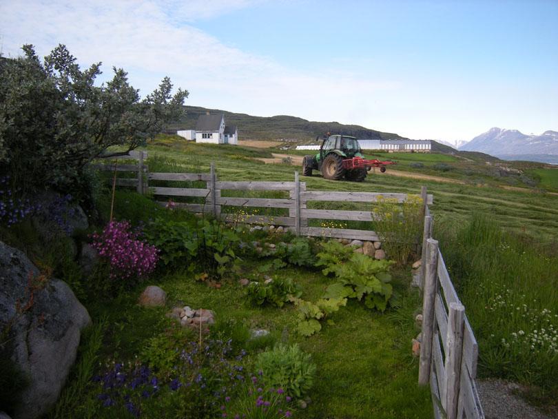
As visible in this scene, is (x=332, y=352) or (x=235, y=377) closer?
(x=235, y=377)

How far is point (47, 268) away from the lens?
3410 millimetres

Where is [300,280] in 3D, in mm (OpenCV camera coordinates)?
(345, 1169, 5965)

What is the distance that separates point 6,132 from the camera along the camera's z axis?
3.88 metres

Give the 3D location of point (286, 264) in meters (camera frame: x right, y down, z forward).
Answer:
(0.13, 0.99, 6.55)

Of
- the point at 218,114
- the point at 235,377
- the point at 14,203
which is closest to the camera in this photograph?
the point at 235,377

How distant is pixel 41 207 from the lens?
428 centimetres

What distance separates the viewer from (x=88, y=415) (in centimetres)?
259

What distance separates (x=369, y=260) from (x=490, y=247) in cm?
215

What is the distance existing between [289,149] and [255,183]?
51.4m

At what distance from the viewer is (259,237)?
7.89 m

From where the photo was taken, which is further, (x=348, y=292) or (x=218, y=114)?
(x=218, y=114)

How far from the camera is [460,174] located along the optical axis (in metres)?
26.1

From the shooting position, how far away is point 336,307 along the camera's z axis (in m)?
4.53

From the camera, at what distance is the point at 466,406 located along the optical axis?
1718mm

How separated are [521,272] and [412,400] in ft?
9.00

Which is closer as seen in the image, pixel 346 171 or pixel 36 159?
pixel 36 159

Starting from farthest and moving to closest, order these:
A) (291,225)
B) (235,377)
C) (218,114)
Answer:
(218,114) > (291,225) > (235,377)

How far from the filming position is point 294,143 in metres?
74.1

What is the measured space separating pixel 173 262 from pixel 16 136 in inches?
104

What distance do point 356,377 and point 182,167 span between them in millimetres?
10930

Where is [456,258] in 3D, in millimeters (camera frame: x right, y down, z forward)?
(2581, 707, 5293)

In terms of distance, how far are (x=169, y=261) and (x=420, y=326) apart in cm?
372
